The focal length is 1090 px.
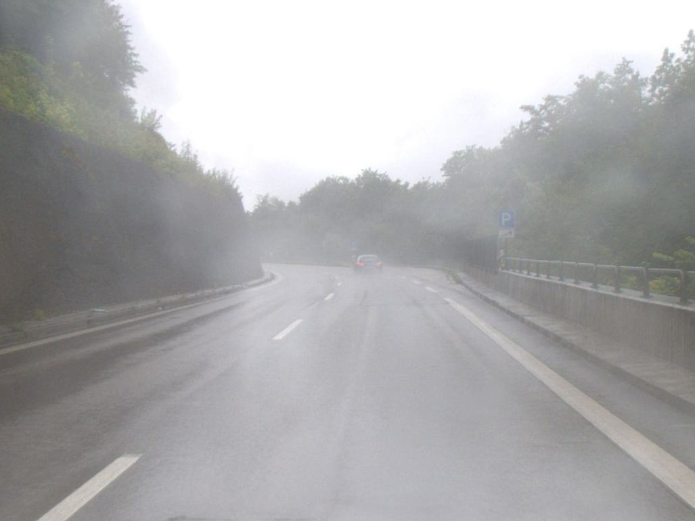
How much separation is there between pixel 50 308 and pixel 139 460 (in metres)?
17.4

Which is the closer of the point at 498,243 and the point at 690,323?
the point at 690,323

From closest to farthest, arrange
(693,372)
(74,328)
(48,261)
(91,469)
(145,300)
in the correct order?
(91,469)
(693,372)
(74,328)
(48,261)
(145,300)

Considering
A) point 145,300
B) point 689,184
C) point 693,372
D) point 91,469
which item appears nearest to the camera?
point 91,469

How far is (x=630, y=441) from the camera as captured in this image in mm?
8922

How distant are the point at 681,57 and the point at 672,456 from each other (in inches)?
870

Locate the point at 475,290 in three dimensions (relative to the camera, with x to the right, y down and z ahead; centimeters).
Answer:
(454, 101, 3852)

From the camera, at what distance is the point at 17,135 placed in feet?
86.6

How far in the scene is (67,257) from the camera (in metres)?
27.4

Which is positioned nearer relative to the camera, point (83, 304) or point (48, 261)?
point (48, 261)

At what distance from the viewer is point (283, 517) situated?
6.61 m

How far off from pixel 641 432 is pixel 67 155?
24.0 meters

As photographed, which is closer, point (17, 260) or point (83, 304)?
point (17, 260)

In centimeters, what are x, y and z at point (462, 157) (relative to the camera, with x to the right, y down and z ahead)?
(407, -348, 3846)

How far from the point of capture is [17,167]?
25634 millimetres

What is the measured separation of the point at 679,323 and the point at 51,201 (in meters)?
18.2

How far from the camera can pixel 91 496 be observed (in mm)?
7131

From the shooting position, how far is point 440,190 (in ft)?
127

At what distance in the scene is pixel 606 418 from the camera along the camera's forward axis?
10.2 metres

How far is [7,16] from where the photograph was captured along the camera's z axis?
74940 mm

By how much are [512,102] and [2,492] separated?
3247 cm

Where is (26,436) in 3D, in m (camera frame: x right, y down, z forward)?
(-2.70, 1.41, 9.39)

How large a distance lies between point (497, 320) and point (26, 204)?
18491 mm
